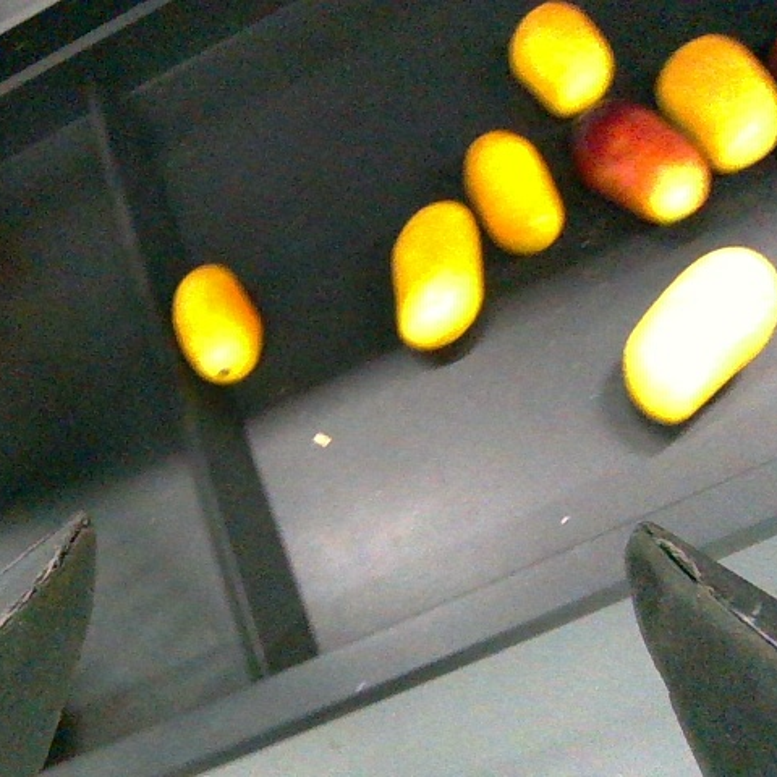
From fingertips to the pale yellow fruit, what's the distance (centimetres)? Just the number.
37.3
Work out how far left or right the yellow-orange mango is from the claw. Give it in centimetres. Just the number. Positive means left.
8.1
